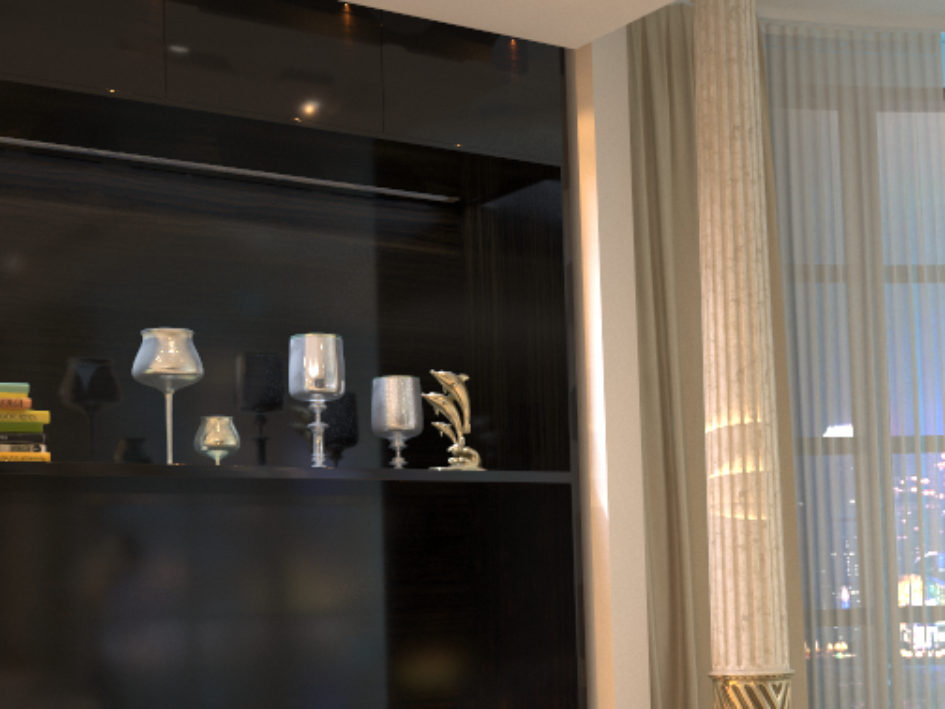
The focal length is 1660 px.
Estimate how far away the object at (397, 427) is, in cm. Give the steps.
Endpoints: (398, 374), (398, 468)
Physical size ≈ 27.9 cm
Apparent size = 468 - 374 = 94 px
Distance from the camera = focal length · physical size / apparent size = 1660 · 27.9 / 94 = 492.7 cm
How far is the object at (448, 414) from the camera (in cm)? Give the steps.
Endpoints: (443, 370), (458, 470)
Physical size ≈ 29.0 cm
Apparent size = √((458 - 443)² + (470 - 370)²) = 101 px
Distance from the camera = focal length · physical size / apparent size = 1660 · 29.0 / 101 = 476.6 cm
